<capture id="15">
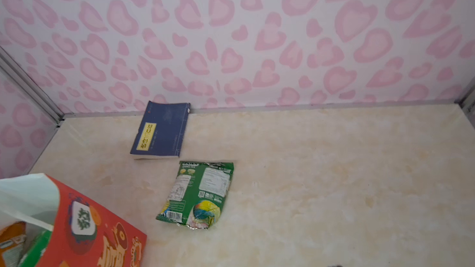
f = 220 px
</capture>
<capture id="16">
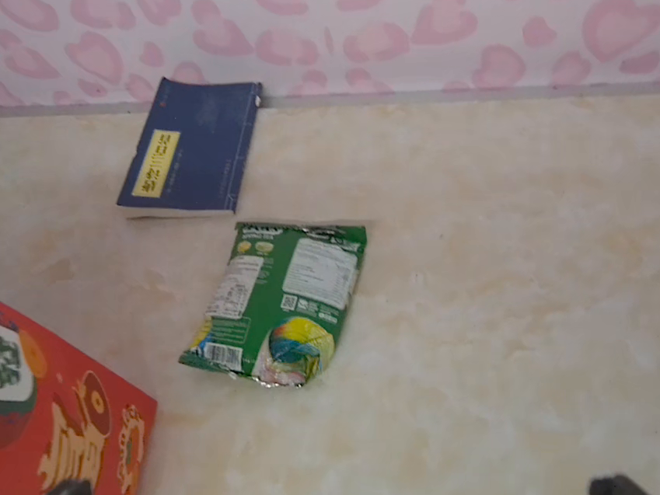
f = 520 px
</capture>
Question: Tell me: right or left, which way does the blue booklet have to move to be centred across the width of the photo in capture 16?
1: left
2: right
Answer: 2

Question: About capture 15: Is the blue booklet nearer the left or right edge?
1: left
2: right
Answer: 1

